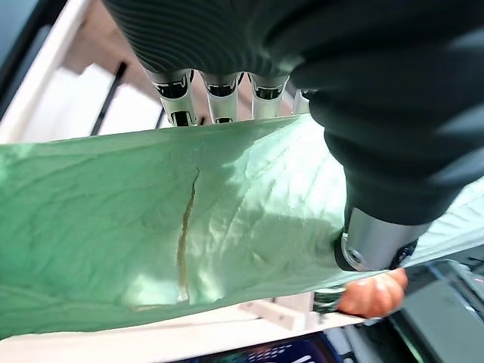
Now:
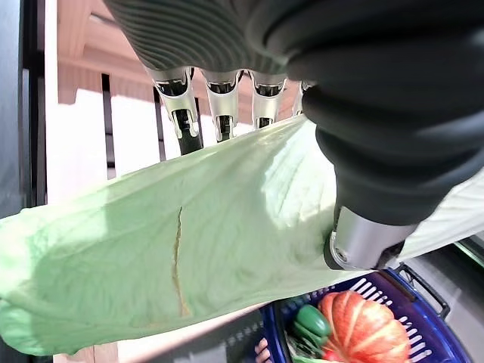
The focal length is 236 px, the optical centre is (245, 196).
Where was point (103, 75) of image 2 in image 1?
[121, 62]
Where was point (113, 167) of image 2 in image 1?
hidden
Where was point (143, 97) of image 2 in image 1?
[153, 96]
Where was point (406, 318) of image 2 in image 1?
out of view
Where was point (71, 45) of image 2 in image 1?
[102, 23]
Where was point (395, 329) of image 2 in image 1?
out of view
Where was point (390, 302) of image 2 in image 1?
out of view
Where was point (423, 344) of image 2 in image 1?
out of view
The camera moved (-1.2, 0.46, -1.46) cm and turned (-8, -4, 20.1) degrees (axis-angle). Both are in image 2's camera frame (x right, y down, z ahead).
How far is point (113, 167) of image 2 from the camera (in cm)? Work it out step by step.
Same point in image 1: hidden, so can't triangulate
Depth by eye ≈ 34.2 cm
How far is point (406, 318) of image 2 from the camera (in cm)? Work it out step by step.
Same point in image 1: out of view, so can't triangulate
Depth by eye ≈ 58.9 cm
